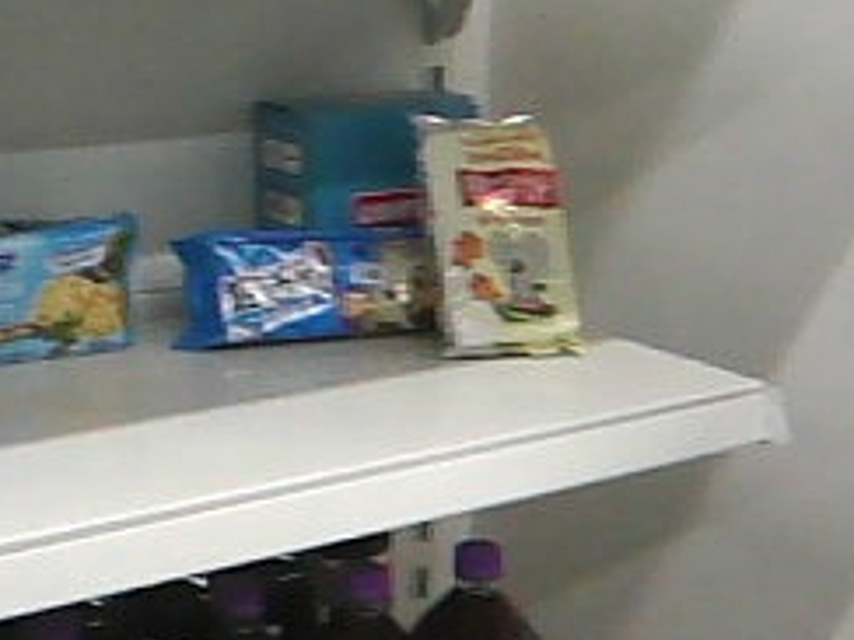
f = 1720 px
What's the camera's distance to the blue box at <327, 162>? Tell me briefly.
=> Approximately 1.176 metres.
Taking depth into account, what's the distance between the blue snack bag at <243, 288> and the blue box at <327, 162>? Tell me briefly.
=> Best guess: 0.121 metres.
